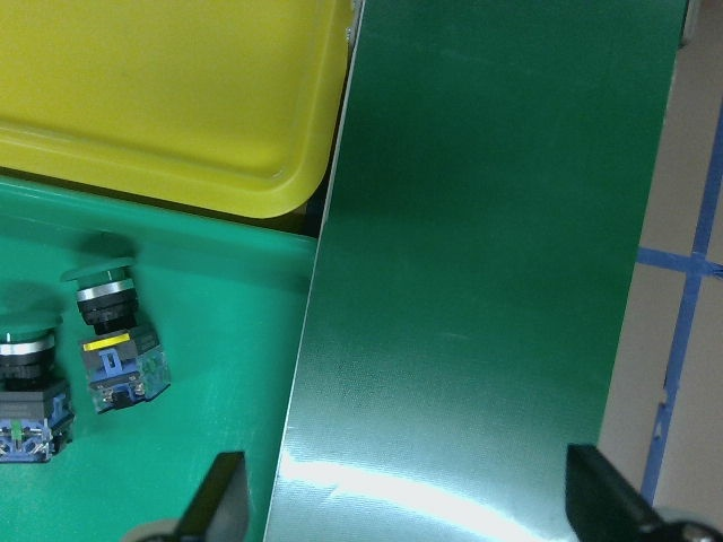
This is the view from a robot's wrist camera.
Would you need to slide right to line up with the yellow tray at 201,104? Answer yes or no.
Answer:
No.
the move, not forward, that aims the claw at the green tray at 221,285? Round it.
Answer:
Left 4in and up 1in.
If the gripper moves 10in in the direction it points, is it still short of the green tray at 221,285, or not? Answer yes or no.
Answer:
No.
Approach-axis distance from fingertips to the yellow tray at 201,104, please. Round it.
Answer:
About 6in.
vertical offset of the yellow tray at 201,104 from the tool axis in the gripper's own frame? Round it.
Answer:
Up 5in.
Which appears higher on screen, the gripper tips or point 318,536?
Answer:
The gripper tips.
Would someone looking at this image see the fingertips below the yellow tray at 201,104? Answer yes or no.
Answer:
Yes.
